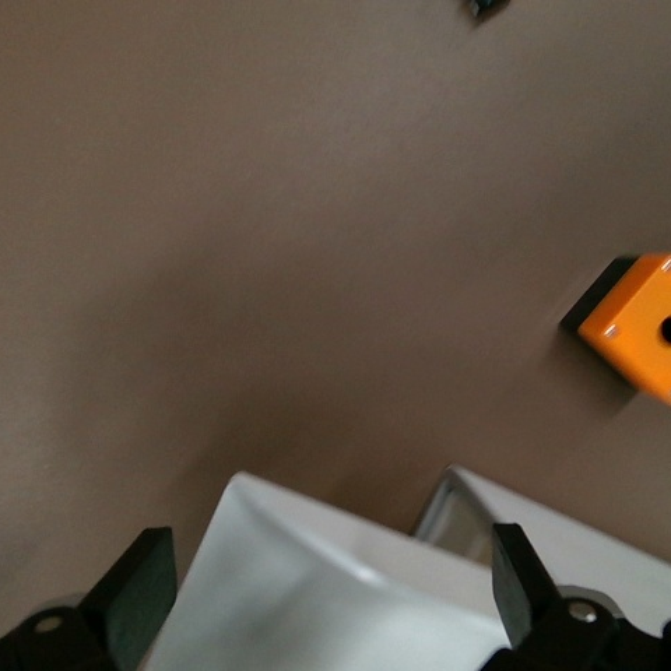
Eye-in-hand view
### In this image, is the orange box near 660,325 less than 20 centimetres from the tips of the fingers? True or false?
False.

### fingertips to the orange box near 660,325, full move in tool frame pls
Right 21.1 centimetres / up 4.5 centimetres / forward 20.6 centimetres.

